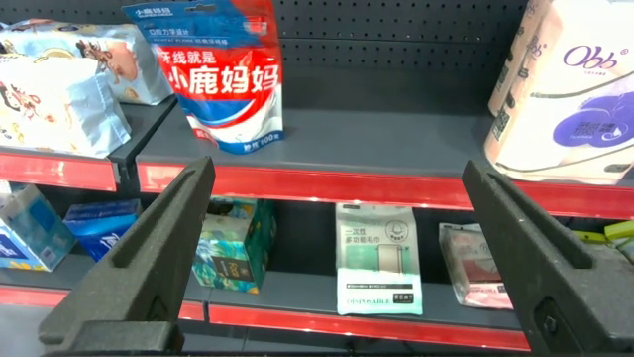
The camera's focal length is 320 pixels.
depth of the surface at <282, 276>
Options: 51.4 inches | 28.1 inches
28.1 inches
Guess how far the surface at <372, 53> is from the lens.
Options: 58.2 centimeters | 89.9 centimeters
58.2 centimeters
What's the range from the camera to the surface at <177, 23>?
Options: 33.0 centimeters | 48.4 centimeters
33.0 centimeters
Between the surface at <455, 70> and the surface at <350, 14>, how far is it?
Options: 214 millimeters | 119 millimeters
214 millimeters
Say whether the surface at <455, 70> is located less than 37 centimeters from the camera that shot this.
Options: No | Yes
No
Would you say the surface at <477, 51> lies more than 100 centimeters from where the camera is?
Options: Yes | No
No
